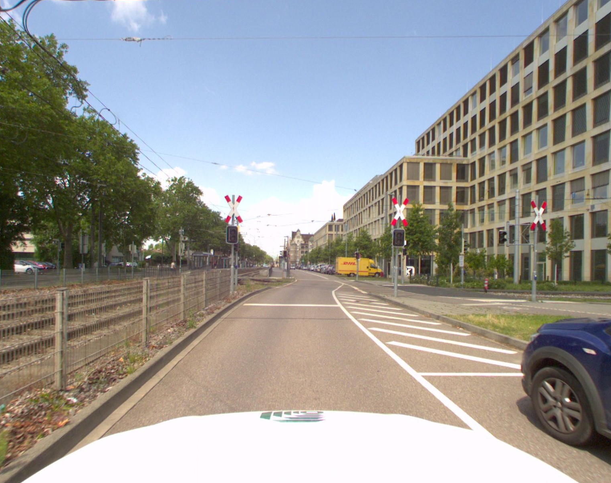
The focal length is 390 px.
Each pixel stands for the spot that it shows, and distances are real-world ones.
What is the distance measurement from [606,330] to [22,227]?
38.4 meters

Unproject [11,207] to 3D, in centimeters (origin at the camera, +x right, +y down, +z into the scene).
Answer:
(-2550, -286, 3258)

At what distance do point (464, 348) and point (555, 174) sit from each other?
47.3 meters

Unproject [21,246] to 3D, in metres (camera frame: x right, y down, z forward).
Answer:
(-24.13, 0.48, 31.77)

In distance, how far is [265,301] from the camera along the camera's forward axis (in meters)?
15.2

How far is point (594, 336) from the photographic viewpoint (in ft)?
10.3

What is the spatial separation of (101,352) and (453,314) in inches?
350

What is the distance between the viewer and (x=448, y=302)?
1469 cm

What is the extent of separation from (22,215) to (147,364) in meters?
34.0

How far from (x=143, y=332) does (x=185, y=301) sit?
2.70 meters

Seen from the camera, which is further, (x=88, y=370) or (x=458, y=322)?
(x=458, y=322)

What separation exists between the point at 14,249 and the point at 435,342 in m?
35.2

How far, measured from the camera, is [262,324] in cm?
946

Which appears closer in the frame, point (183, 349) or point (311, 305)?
point (183, 349)

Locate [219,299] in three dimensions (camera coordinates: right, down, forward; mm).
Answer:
(-3105, 2053, 13663)

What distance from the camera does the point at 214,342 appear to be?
717 centimetres

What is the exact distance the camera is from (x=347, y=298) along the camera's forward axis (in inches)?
670

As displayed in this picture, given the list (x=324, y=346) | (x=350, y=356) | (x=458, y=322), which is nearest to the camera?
(x=350, y=356)

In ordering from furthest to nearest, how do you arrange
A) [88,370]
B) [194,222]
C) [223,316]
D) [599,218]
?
[194,222] > [599,218] > [223,316] > [88,370]

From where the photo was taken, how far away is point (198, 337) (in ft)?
25.6

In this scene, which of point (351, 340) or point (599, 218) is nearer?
point (351, 340)

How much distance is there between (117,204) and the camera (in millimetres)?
41623

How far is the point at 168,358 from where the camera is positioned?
574cm
